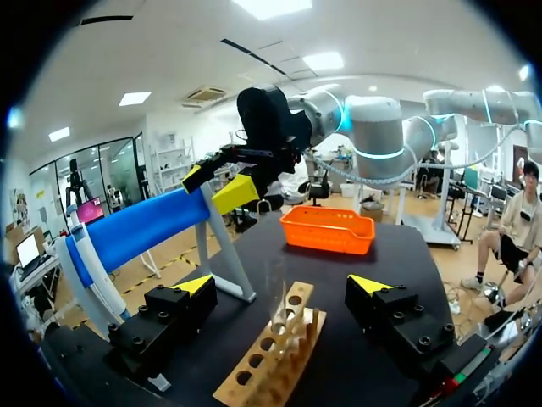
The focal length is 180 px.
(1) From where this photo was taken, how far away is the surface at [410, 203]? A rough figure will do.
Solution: 3.0 metres
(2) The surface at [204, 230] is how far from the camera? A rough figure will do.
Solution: 0.4 metres
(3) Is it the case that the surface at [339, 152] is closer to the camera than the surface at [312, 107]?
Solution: No
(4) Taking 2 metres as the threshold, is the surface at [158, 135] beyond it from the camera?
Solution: Yes
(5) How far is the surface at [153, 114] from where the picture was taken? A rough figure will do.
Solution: 3.4 metres
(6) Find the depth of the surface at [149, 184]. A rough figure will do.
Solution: 3.9 metres
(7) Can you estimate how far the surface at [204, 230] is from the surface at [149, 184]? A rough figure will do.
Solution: 4.9 metres
